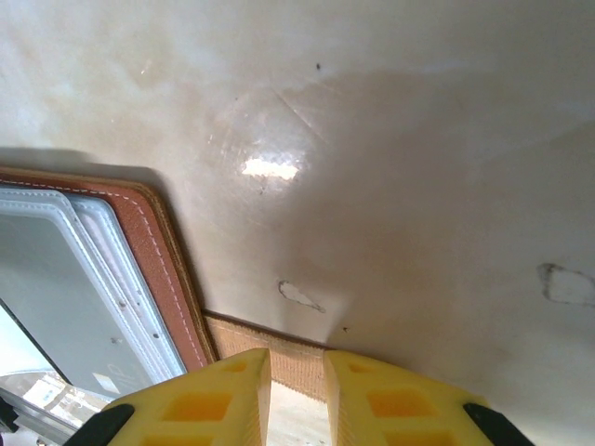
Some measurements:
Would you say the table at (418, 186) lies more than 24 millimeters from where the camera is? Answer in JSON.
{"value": true}

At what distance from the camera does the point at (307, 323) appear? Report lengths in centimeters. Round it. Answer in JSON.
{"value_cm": 9}

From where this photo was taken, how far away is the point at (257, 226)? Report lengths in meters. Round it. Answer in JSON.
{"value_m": 0.08}

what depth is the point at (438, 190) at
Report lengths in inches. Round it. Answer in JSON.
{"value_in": 2}

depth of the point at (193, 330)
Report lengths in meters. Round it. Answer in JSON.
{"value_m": 0.10}

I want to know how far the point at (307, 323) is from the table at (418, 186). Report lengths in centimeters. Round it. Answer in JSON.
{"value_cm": 5}

